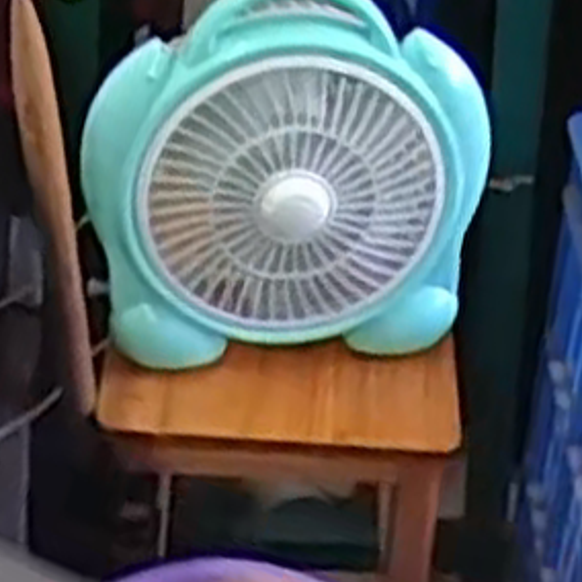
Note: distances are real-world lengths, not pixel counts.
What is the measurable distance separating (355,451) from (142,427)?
0.430 ft

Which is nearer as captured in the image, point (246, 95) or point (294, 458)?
point (246, 95)

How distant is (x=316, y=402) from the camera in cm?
96.3

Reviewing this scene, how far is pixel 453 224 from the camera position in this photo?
3.108ft

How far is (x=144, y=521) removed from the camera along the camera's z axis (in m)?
1.023

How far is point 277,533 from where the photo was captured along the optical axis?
1351 millimetres

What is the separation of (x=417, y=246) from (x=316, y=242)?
0.069 metres

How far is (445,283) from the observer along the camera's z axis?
96.7 cm

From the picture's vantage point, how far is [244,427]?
949mm

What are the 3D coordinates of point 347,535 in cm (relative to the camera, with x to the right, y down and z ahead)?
(4.7, 20.5, 130.8)

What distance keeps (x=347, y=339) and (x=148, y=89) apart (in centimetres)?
21.4

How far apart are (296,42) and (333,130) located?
59 millimetres

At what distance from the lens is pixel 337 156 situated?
2.932 feet

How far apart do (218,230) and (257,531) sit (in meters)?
0.508

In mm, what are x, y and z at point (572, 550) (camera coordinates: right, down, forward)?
(203, 186, 1123)

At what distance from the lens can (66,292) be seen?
2.896 ft

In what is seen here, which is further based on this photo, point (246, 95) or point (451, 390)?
point (451, 390)

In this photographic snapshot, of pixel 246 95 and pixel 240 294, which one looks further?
pixel 240 294

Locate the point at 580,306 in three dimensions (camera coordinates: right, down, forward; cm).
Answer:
(20.1, 1.0, 107.2)

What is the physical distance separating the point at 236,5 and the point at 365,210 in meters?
0.144

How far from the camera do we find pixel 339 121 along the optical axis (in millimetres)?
885
